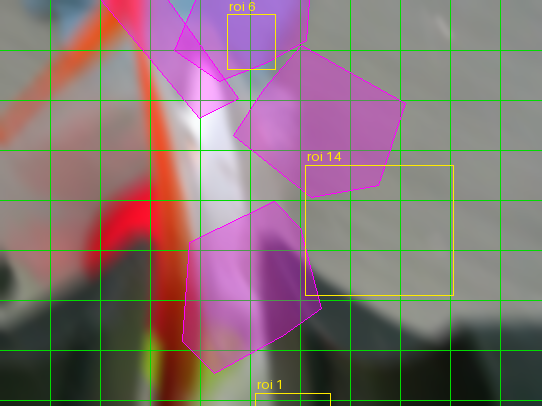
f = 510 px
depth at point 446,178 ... 45.3 cm
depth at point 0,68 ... 40.0 cm
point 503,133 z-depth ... 47.6 cm
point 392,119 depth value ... 45.8 cm
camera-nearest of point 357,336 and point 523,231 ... Point 357,336
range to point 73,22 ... 40.6 cm
